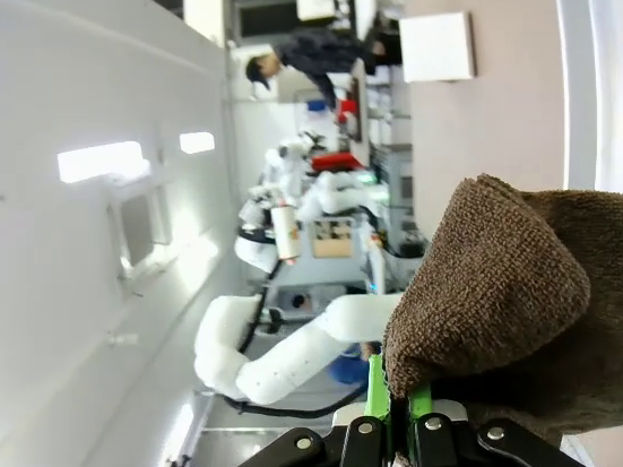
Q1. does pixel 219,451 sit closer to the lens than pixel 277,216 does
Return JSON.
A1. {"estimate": false}

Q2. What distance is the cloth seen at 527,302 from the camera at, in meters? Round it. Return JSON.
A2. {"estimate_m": 0.1}

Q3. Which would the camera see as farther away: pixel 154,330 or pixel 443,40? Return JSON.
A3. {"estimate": "pixel 154,330"}

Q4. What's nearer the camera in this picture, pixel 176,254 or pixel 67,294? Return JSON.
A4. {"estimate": "pixel 67,294"}

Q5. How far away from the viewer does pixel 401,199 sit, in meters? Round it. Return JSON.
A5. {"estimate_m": 2.3}

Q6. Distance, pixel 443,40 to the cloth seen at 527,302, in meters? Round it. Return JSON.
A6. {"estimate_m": 0.6}

